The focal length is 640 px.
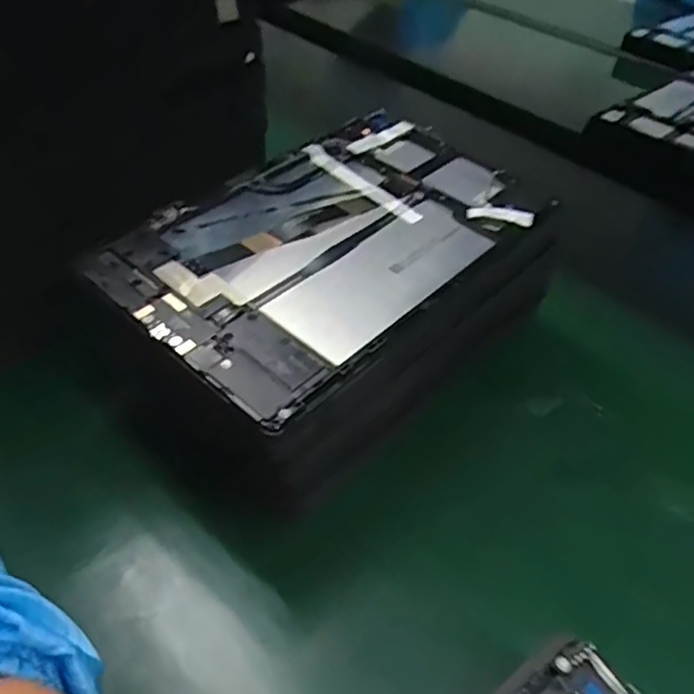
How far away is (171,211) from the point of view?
0.338m

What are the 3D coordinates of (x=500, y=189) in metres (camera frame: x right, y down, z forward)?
(0.092, -0.094, 0.381)

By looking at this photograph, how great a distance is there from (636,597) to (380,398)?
0.173m

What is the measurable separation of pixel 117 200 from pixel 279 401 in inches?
9.89

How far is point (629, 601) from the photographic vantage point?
0.331 m

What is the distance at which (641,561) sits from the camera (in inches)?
13.44

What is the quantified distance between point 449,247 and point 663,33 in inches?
32.47

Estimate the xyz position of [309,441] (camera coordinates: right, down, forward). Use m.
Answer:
(-0.016, 0.041, 0.277)

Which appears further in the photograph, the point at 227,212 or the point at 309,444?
the point at 227,212

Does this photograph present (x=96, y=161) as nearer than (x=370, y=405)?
No

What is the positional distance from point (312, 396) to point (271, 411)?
21 millimetres

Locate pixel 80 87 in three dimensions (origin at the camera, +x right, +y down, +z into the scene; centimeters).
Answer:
(-9.2, -9.0, 22.0)

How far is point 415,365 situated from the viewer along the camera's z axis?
320 millimetres

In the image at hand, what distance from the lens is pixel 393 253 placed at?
1.106 feet

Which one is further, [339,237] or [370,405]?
[339,237]

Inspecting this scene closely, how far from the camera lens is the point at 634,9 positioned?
124.8cm

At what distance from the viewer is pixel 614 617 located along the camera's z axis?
32.8 centimetres

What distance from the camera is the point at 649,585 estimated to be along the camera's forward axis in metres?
0.334

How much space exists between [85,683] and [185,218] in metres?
0.218

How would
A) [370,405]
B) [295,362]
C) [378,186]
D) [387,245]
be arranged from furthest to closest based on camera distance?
1. [378,186]
2. [387,245]
3. [370,405]
4. [295,362]

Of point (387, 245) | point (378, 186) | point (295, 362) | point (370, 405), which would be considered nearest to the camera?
point (295, 362)

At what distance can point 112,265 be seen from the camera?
0.306 metres

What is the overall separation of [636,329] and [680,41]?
23.64 inches
